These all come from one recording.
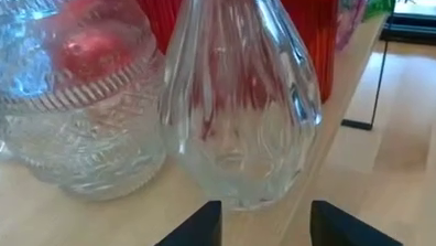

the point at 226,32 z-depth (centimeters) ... 11
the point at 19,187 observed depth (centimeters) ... 17
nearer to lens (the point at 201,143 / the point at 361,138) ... point at 201,143
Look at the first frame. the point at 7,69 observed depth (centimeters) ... 12
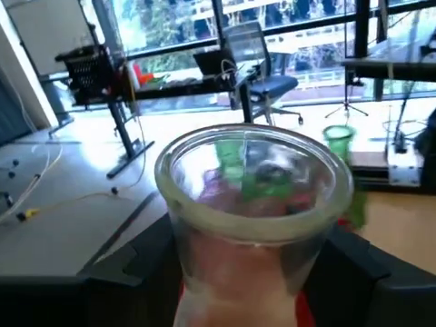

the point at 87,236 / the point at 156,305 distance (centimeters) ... 229
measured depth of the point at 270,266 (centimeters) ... 7
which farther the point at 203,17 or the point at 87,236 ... point at 203,17
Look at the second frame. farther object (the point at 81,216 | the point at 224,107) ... point at 224,107
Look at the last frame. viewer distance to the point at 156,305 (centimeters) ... 6
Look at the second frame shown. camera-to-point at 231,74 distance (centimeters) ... 204
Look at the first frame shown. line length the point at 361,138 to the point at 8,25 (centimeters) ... 35
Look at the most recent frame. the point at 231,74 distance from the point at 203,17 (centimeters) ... 163
